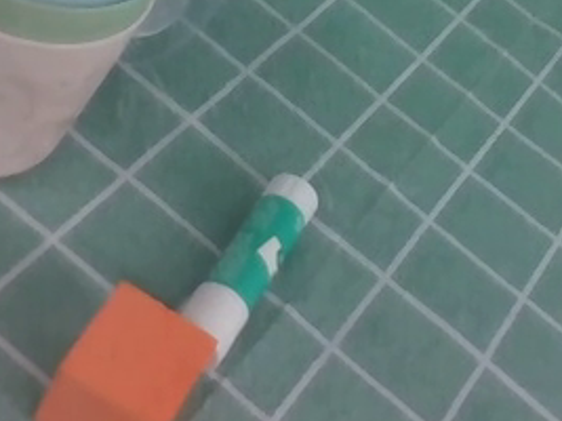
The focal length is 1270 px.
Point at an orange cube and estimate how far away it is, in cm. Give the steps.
Pixel: (129, 373)
Edges: (71, 348), (177, 413)
Size in pixels = sqrt((177 - 71)^2 + (413 - 348)^2) = 124 px
Actual size ≈ 3.6 cm
Distance = focal length * actual size / size in pixels = 1270 * 3.6 / 124 = 36.9 cm
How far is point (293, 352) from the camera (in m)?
0.438
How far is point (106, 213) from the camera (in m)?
0.442
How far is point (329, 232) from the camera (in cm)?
47.8
